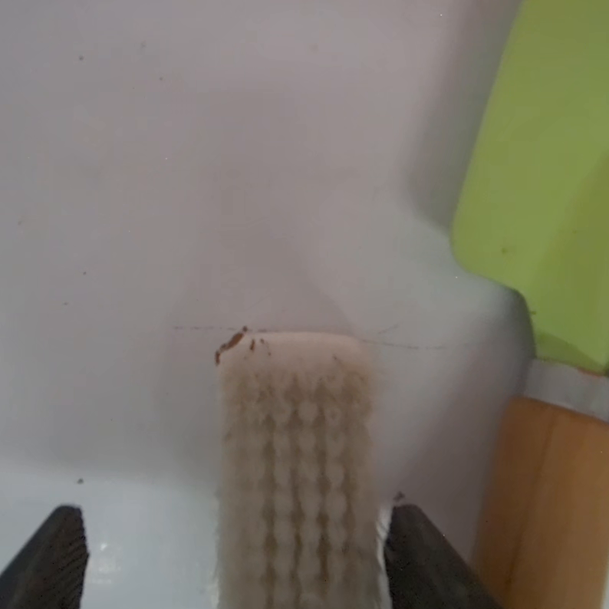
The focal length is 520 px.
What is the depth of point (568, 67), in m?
0.106
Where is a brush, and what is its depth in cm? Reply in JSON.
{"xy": [299, 502], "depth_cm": 10.0}
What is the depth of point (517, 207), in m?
0.107
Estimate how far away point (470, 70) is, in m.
0.114
